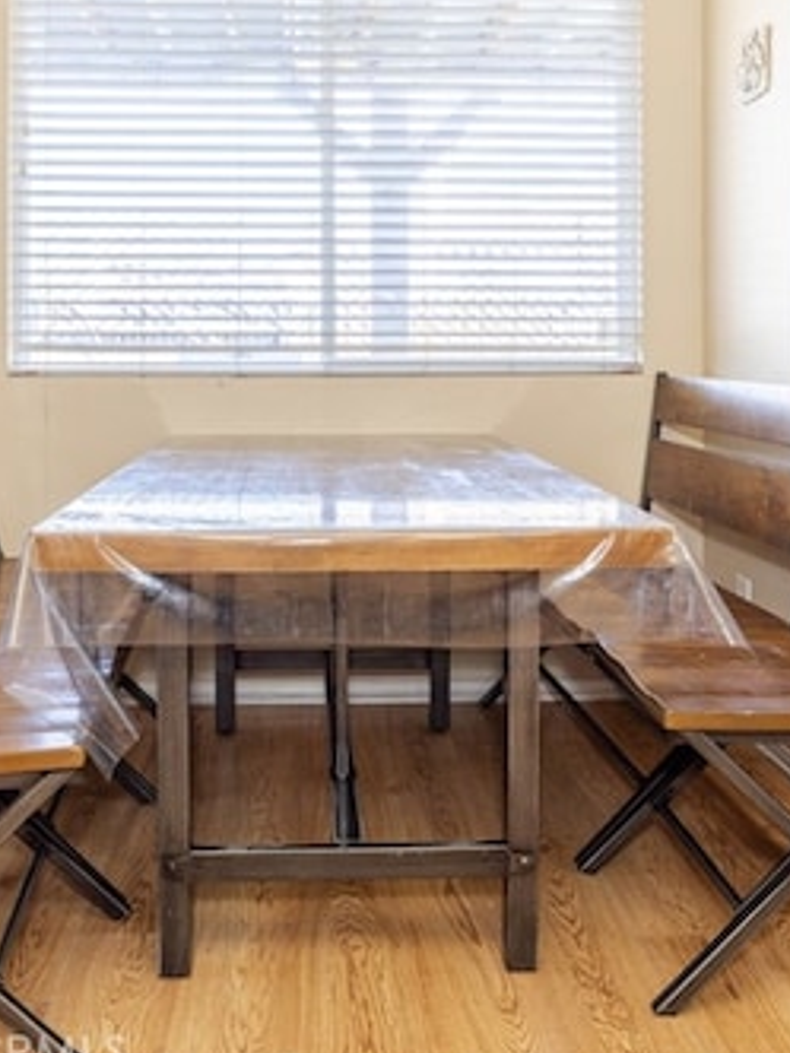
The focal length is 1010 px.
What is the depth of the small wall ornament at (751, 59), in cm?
256.1
